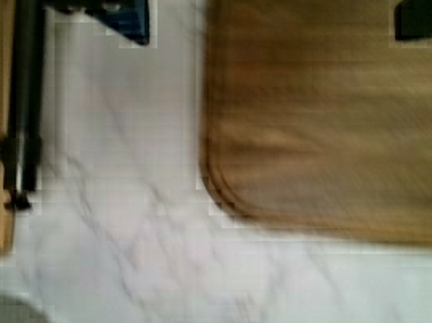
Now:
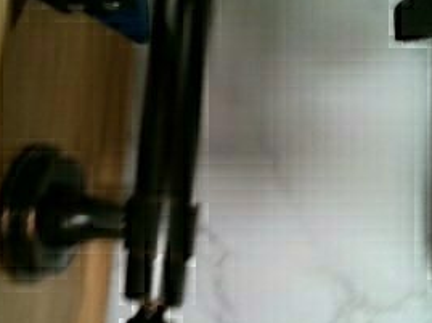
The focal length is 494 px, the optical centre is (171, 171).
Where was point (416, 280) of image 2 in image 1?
[193, 185]
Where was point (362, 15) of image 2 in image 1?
[165, 25]
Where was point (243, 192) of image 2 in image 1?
[96, 138]
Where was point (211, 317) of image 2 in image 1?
[78, 215]
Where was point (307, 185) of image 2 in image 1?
[134, 132]
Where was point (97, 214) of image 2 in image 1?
out of view
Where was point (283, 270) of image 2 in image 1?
[120, 184]
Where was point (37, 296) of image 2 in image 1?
out of view
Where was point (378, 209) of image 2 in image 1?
[173, 145]
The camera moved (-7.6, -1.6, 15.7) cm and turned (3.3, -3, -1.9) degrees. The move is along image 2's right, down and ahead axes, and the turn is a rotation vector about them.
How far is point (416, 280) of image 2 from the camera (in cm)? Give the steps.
Match in image 1: (193, 185)
Lens distortion: small
Without the rotation = (193, 185) rotated by (-3.3, 3, 1.9) degrees = (218, 215)
Parallax in x = 218 - 416 = -198 px
Pixels from centre = 218 - 171 = 47 px
Depth = (focal length * move right - pixels from centre * move ahead) / parallax = (494 * (-7.6) - 47 * 15.7) / (-198) = (-3754.4 - 737.9) / (-198) = -4492.3 / (-198) = 22.7 cm
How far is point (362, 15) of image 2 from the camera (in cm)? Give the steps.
Match in image 1: (165, 25)
Lens distortion: small
Without the rotation = (165, 25) rotated by (-3.3, 3, 1.9) degrees = (195, 56)
Parallax in x = 195 - 362 = -167 px
Pixels from centre = 195 - 171 = 24 px
Depth = (focal length * move right - pixels from centre * move ahead) / parallax = (494 * (-7.6) - 24 * 15.7) / (-167) = (-3754.4 - 376.8) / (-167) = -4131.2 / (-167) = 24.7 cm
